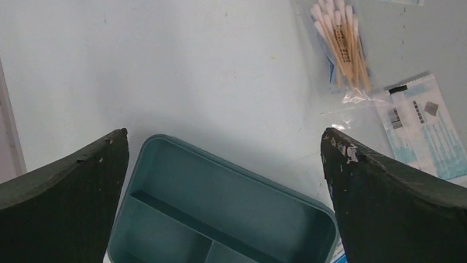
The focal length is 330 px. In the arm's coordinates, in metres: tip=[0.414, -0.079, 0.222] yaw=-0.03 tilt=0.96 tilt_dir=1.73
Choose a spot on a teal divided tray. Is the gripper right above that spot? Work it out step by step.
Teal divided tray: pixel (237, 195)
Where the gripper would land: (277, 125)
Error right in the picture ≈ -0.043 m
Error up in the picture ≈ -0.074 m
Picture right, in the arm's axes = (cos(yaw), sin(yaw)) = (cos(-0.03), sin(-0.03)) = (1.000, -0.030)
Picture up, in the arm's axes = (-sin(yaw), cos(yaw)) = (0.030, 1.000)
Move = error right × picture right + error up × picture up = -0.043 × (1.000, -0.030) + (-0.074) × (0.030, 1.000) = (-0.045, -0.073) m
Target = tip + move = (0.414, -0.079) + (-0.045, -0.073) = (0.369, -0.152) m
Distance to move = √((-0.045)² + (-0.073)²) = 0.086 m
Lined up (within 0.02 m)? 0.086 ≥ 0.02, so no
